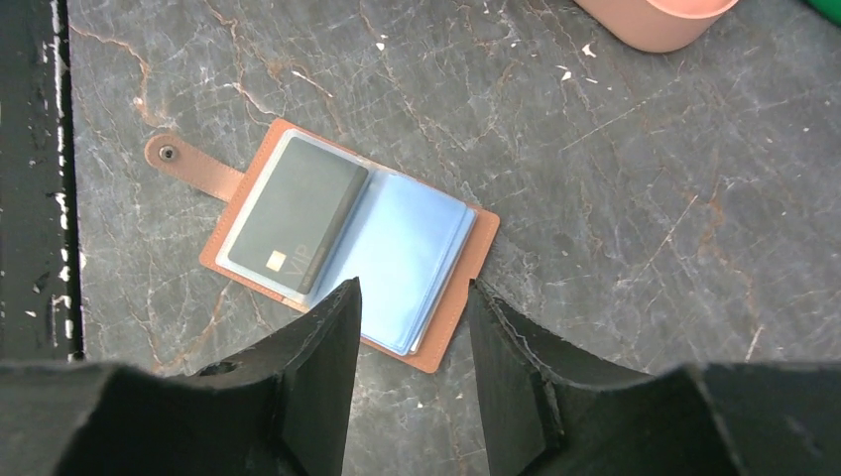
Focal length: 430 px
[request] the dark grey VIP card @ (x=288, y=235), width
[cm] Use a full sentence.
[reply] A gripper closing on the dark grey VIP card @ (x=288, y=235) needs an opening of about 5.4 centimeters.
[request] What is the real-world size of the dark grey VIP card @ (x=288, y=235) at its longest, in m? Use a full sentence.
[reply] Based on the photo, the length of the dark grey VIP card @ (x=288, y=235) is estimated at 0.086 meters.
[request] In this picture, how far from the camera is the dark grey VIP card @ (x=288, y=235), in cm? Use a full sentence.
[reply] Along the camera's viewing axis, the dark grey VIP card @ (x=288, y=235) is 25.6 centimeters out.
